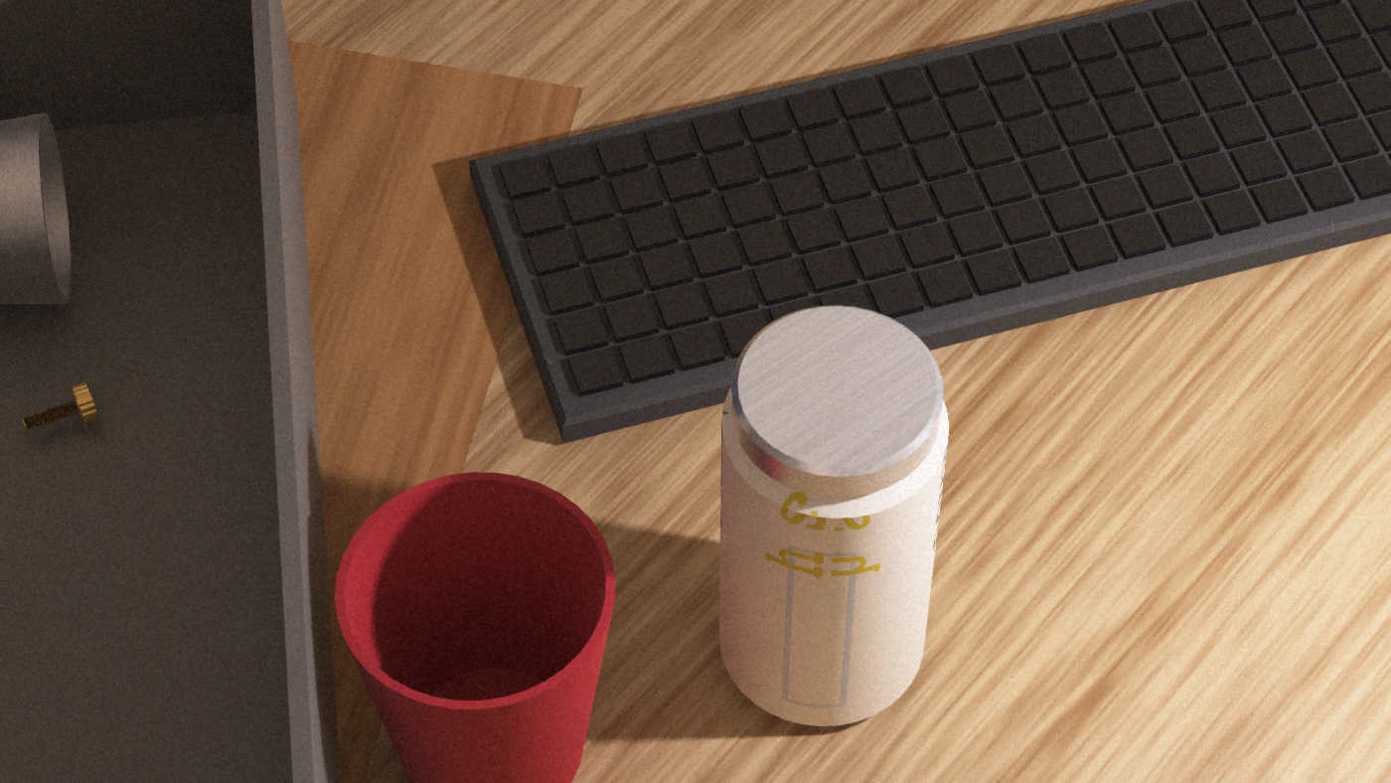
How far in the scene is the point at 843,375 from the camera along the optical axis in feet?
3.02

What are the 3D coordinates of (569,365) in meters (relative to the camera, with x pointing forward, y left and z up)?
(1.090, 0.045, 0.009)

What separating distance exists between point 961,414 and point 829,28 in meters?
0.19

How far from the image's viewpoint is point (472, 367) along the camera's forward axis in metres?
1.11

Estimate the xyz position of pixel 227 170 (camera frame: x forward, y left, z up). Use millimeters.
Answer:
(1160, 179, 85)

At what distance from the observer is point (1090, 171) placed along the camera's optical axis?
1.14 meters

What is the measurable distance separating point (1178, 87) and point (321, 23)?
33.9 cm

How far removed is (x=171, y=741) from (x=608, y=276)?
0.773 ft

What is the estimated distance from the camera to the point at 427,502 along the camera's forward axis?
963 millimetres

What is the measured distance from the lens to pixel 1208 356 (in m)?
1.11

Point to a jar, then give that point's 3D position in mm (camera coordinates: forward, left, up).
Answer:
(830, 513), at (912, -40, -37)

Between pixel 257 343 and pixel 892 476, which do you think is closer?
pixel 892 476

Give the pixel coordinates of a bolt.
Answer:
(55, 413)

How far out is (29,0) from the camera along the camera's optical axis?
111.4cm

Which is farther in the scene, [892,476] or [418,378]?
[418,378]

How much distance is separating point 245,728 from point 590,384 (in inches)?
6.89

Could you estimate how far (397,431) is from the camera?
1091 mm

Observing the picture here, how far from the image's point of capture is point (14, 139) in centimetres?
107.9
